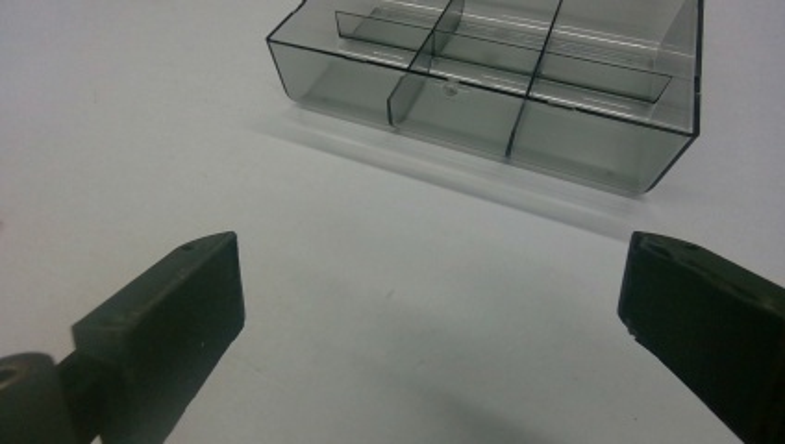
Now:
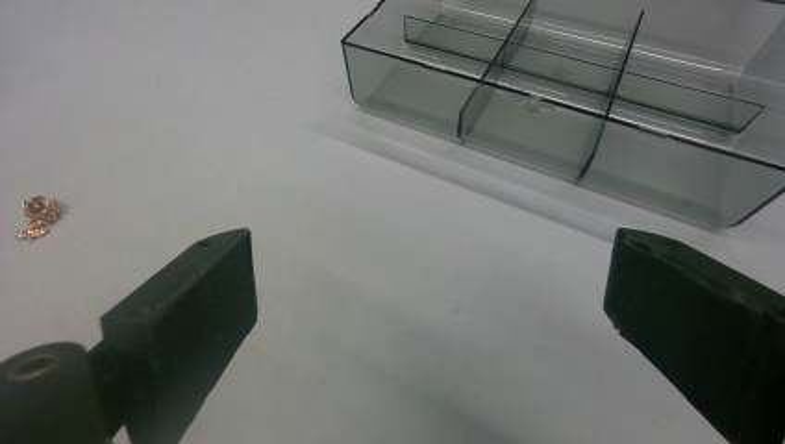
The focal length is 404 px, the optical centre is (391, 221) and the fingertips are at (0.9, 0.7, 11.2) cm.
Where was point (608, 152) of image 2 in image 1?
[534, 130]
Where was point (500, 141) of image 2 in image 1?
[432, 127]
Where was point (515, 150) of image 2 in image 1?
[447, 135]
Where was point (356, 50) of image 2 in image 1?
[281, 47]
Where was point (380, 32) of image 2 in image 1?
[309, 28]
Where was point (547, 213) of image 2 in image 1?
[480, 193]
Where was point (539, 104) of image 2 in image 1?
[458, 87]
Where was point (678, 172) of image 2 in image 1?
[601, 145]
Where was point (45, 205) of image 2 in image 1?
out of view
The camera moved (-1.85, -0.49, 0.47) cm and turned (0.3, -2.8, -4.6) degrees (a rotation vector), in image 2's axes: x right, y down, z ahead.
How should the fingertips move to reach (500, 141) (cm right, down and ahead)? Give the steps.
Match in image 1: (432, 127)
Lens distortion: small
Without the rotation = (432, 127) rotated by (-0.3, 2.8, 4.6) degrees = (459, 133)
Shift in x = 459 - 500 = -41 px
Pixels from centre = 459 - 391 = 68 px
Depth = (focal length × move right - pixels from centre × move ahead) / shift = (404 × (-1.85) - 68 × 0.47) / (-41) = (-747.4 - 31.96) / (-41) = -779.36 / (-41) = 19.0 cm
Right of the camera = (x - centre x) × depth / focal length = (500 - 391) × 19.0 / 404 = 5.1 cm
Down from the camera = (y - centre y) × depth / focal length = (141 - 221) × 19.0 / 404 = -3.8 cm
Offset = (right, down, depth) - fingertips = (5.1, -3.8, 19.0) - (0.9, 0.7, 11.2) = (4.2, -4.5, 7.8) cm
Would closing now pinch that exact spot? no
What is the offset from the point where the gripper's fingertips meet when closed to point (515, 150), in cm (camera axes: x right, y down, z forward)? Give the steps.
Match in image 1: (447, 135)
Lens distortion: small
Without the rotation = (447, 135) rotated by (-0.3, 2.8, 4.6) degrees = (474, 142)
Shift in x = 474 - 515 = -41 px
Pixels from centre = 474 - 391 = 83 px
Depth = (focal length × move right - pixels from centre × move ahead) / shift = (404 × (-1.85) - 83 × 0.47) / (-41) = (-747.4 - 39.01) / (-41) = -786.41 / (-41) = 19.2 cm
Right of the camera = (x - centre x) × depth / focal length = (515 - 391) × 19.2 / 404 = 5.9 cm
Down from the camera = (y - centre y) × depth / focal length = (150 - 221) × 19.2 / 404 = -3.4 cm
Offset = (right, down, depth) - fingertips = (5.9, -3.4, 19.2) - (0.9, 0.7, 11.2) = (5.0, -4.1, 8.0) cm
Would closing now pinch that exact spot? no
